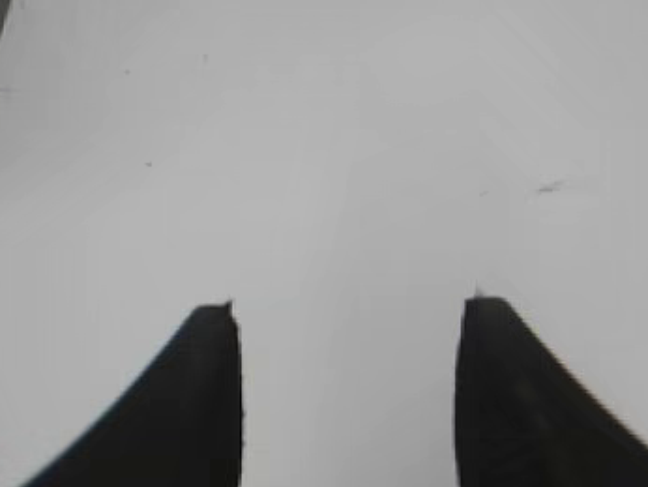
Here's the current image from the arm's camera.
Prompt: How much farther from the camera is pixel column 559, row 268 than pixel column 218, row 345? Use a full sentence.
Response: The camera's distance to pixel column 559, row 268 is greater than its distance to pixel column 218, row 345 by 28.2 cm.

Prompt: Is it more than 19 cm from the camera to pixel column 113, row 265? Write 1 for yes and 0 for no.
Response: 1

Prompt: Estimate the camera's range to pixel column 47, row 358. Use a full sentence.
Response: Relative to the camera, pixel column 47, row 358 sits at a depth of 37.8 cm.

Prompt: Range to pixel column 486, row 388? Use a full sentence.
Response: The z-distance from the camera to pixel column 486, row 388 is 10.2 cm.

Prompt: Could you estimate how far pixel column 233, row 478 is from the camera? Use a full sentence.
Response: Pixel column 233, row 478 lies at roughly 11.2 cm from the camera.

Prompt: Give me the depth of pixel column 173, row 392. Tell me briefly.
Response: Pixel column 173, row 392 is at a depth of 9.5 cm.

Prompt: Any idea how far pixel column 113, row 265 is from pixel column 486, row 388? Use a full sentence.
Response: The segment joining pixel column 113, row 265 and pixel column 486, row 388 has a length of 31.1 cm.

